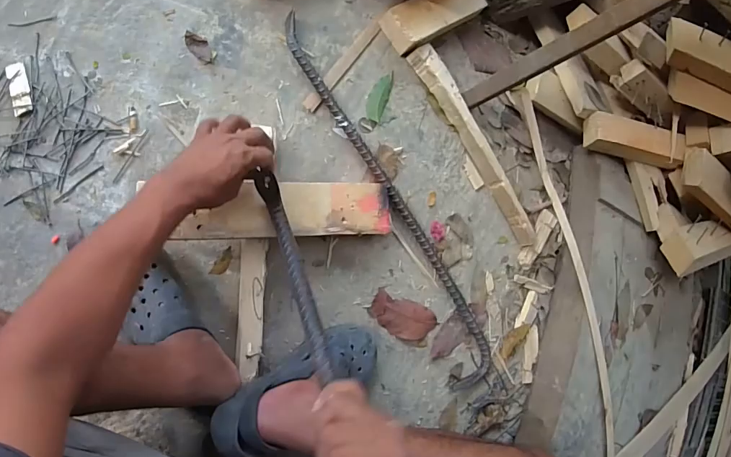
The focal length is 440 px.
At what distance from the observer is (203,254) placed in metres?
0.64

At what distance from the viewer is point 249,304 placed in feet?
2.02

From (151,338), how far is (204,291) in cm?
12.0

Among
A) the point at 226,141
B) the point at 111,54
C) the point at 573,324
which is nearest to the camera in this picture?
the point at 226,141

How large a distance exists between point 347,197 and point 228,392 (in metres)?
0.33

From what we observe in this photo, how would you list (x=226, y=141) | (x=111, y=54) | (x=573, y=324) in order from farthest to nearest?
1. (x=573, y=324)
2. (x=111, y=54)
3. (x=226, y=141)

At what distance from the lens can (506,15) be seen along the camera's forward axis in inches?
33.48

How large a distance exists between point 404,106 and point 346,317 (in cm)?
37.9

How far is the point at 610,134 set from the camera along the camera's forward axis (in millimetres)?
758

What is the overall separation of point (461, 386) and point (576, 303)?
27.5cm

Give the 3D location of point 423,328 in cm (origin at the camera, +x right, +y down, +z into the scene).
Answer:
(10.6, 17.2, 75.8)

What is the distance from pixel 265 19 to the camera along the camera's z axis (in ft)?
2.28

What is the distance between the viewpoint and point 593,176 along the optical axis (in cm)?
82.8

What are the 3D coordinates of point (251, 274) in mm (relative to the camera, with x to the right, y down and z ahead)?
(-164, 67, 624)

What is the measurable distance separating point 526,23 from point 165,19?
77.0 centimetres

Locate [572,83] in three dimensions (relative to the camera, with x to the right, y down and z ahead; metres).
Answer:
(0.430, -0.276, 0.785)

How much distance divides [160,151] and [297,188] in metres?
0.22

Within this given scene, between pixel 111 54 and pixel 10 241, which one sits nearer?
pixel 10 241

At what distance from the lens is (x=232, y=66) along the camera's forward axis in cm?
66.4

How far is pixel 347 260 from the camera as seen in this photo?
71.8 centimetres

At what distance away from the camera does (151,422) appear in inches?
22.65

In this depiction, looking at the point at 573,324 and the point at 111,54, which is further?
the point at 573,324

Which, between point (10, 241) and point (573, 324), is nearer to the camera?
point (10, 241)
